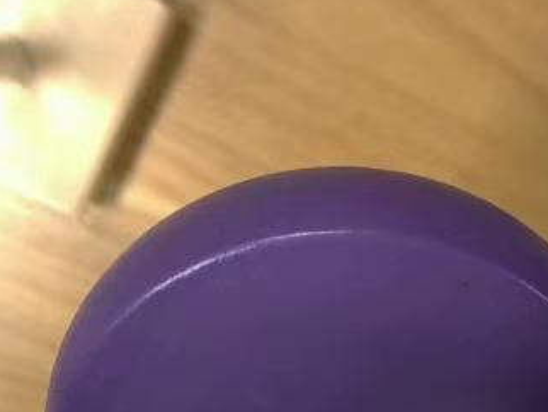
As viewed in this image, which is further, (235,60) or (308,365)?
(235,60)

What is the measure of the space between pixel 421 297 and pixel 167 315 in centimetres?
2.8

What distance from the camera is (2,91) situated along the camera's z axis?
23.9cm

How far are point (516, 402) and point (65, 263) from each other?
0.228 m

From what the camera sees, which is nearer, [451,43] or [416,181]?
[416,181]

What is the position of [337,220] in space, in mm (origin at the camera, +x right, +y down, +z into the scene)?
(7, 2, 70)

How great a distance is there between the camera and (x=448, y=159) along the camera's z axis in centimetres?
25.1

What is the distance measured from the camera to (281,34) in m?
0.245

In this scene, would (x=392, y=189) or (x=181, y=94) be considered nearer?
(x=392, y=189)

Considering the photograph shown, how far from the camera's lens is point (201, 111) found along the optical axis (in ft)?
0.833

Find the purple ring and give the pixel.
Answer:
[366, 329]

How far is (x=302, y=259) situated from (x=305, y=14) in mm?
188

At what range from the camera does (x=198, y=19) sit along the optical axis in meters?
0.246

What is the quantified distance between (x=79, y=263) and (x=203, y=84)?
88 mm

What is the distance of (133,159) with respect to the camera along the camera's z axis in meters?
0.260

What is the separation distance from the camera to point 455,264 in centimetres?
6.9

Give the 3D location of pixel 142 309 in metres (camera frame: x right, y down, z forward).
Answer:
(-0.014, 0.011, 0.073)

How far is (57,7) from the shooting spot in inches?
9.07
